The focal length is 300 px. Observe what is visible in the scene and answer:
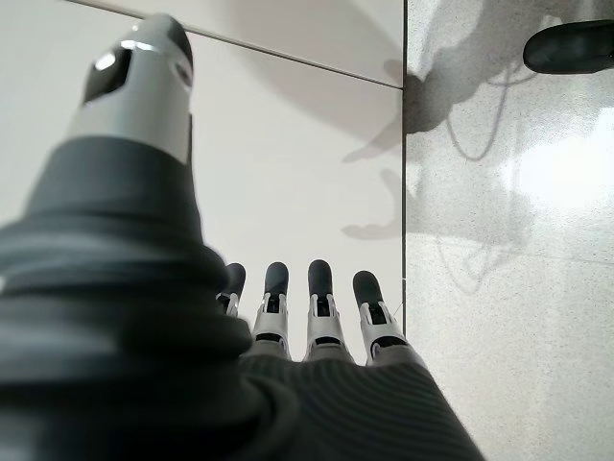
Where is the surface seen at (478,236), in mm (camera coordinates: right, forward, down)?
(371, 583, 45)

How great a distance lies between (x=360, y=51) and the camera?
0.372 metres

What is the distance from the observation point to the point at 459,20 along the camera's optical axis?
529 millimetres

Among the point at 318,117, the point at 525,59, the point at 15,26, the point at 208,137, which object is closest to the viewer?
the point at 15,26

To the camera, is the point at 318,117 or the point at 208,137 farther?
the point at 318,117

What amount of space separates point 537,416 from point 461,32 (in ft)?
2.425

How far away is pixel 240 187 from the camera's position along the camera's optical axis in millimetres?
232

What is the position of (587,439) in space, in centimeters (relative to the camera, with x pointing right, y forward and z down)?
(56.9, 56.3, 42.4)

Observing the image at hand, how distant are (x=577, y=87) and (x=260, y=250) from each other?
1.891ft

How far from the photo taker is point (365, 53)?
1.252 ft

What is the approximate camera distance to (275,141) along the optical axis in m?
0.260

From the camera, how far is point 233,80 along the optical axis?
22.0 centimetres

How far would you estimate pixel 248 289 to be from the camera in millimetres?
243

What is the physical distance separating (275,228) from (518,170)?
50.0cm

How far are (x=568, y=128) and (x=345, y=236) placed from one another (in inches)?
16.85

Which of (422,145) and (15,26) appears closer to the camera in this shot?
(15,26)

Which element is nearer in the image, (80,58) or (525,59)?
(80,58)

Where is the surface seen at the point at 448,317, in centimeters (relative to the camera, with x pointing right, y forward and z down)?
(34.3, 63.8, 21.8)

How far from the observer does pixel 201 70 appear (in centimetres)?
20.0

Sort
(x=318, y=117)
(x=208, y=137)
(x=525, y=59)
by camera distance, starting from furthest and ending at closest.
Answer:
(x=525, y=59)
(x=318, y=117)
(x=208, y=137)

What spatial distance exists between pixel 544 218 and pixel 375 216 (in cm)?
32.9

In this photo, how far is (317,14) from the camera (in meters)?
0.296

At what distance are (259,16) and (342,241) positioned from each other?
246mm
